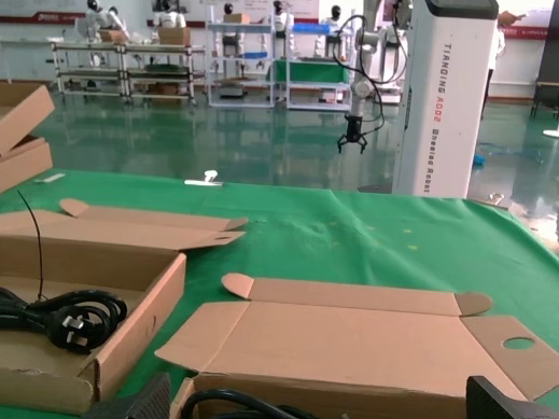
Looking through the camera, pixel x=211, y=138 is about 3922 millimeters away.
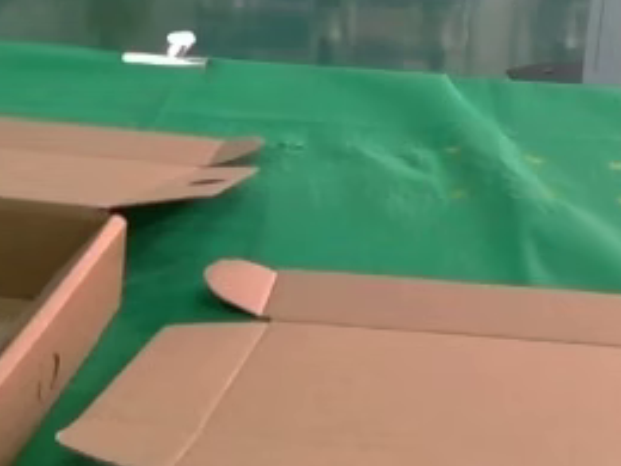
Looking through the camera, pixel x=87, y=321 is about 444 millimeters away.
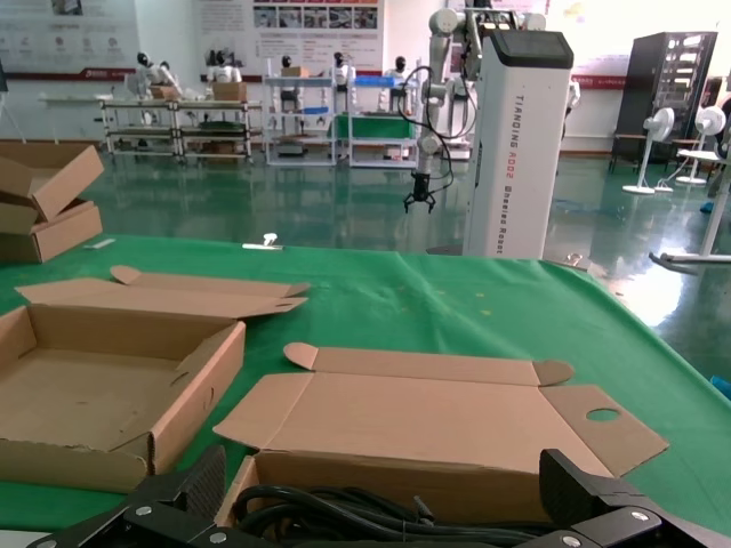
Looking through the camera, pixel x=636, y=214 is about 3767 millimeters away.
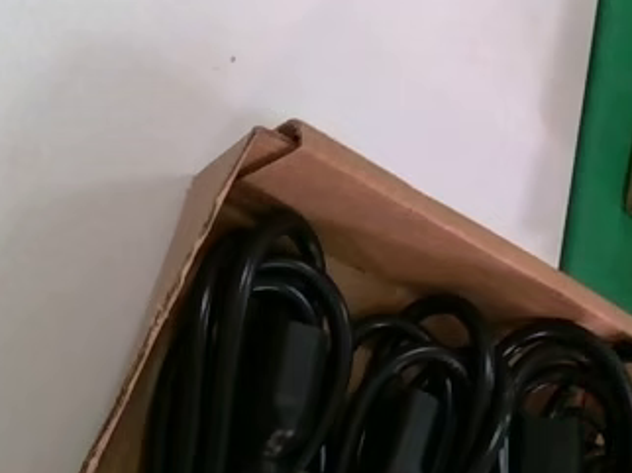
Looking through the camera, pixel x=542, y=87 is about 317 millimeters away.
